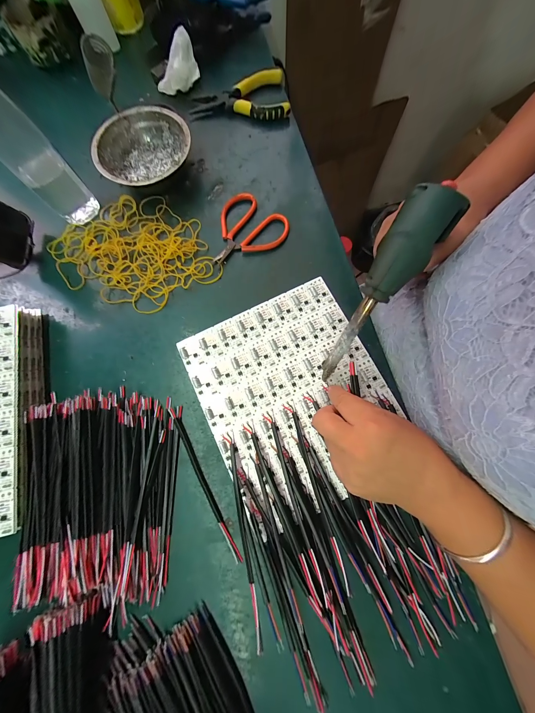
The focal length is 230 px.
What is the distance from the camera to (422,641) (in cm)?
21.0

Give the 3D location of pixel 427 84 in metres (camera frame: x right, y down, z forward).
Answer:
(0.403, -0.686, 0.577)

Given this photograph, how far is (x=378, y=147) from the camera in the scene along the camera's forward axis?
67.0 centimetres

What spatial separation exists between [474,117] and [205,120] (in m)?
0.848

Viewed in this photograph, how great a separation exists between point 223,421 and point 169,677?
0.219 m

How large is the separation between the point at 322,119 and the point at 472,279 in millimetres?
688

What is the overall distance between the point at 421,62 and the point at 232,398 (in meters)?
0.875

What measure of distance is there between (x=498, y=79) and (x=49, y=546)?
1313 millimetres

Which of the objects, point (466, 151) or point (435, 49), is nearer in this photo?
point (435, 49)

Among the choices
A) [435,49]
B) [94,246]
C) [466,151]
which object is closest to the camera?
[94,246]

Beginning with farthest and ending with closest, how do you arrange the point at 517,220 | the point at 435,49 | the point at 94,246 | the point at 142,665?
the point at 435,49, the point at 94,246, the point at 142,665, the point at 517,220

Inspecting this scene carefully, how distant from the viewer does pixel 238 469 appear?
25.0 centimetres

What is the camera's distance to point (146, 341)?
0.286 meters

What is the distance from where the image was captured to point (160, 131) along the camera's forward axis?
0.326 meters

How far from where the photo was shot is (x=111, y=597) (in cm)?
21.7

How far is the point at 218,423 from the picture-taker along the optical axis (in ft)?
0.857

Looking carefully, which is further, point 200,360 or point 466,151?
point 466,151

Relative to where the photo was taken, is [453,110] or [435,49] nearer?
[435,49]

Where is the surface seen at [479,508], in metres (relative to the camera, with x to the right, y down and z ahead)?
(0.159, 0.114, 0.172)

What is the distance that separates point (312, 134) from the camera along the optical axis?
1.946ft

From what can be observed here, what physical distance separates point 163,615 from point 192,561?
5.1 cm

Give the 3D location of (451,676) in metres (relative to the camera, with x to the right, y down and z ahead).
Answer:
(0.166, 0.289, 0.207)

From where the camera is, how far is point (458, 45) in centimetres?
53.3
